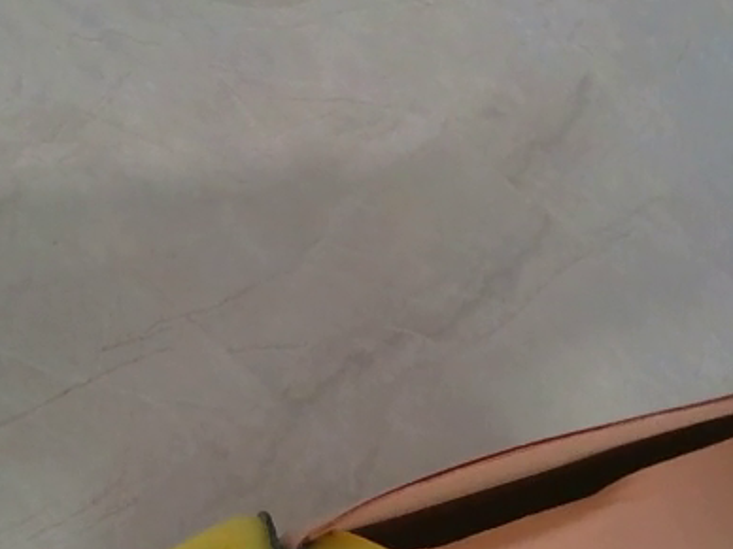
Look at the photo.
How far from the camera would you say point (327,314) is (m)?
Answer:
0.257 meters
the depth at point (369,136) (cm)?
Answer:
29.8 centimeters
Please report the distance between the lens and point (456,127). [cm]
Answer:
32.5 centimeters
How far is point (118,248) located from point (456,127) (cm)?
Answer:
16.1 centimeters
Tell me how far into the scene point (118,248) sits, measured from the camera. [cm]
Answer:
22.8 centimeters
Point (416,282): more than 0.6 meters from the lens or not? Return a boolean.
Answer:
False
